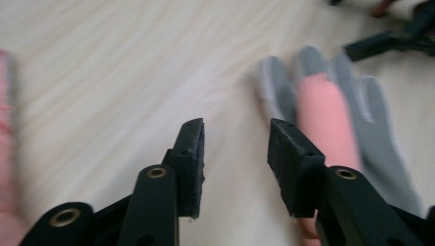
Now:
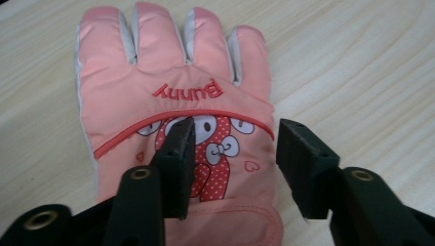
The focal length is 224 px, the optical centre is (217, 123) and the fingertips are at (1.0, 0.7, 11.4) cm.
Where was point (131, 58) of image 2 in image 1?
out of view
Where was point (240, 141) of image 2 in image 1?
out of view
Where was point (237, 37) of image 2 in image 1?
out of view
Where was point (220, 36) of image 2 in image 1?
out of view
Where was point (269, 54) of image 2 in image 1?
[26, 66]
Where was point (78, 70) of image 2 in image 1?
out of view
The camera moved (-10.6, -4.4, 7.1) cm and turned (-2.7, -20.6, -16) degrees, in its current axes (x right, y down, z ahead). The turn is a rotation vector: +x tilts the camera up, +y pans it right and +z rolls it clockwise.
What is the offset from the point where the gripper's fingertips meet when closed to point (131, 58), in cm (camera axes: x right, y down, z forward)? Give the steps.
Match in image 1: out of view, so can't triangulate
Estimated depth ≈ 12.1 cm
Right of the camera = (x − centre x) × depth / focal length = (131 − 217) × 12.1 / 224 = -4.6 cm
Down from the camera = (y − centre y) × depth / focal length = (58 − 123) × 12.1 / 224 = -3.5 cm
From the fingertips = (right, down, depth) − fingertips = (-4.6, -3.5, 12.1) − (1.0, 0.7, 11.4) = (-5.6, -4.2, 0.7) cm
Would the fingertips close on that exact spot? no
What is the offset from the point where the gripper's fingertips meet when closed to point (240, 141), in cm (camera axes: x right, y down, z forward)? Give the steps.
Match in image 1: out of view, so can't triangulate
Estimated depth ≈ 10.7 cm
Right of the camera = (x − centre x) × depth / focal length = (240 − 217) × 10.7 / 224 = 1.1 cm
Down from the camera = (y − centre y) × depth / focal length = (141 − 123) × 10.7 / 224 = 0.9 cm
From the fingertips = (right, down, depth) − fingertips = (1.1, 0.9, 10.7) − (1.0, 0.7, 11.4) = (0.1, 0.2, -0.7) cm
Would the fingertips close on that exact spot? yes
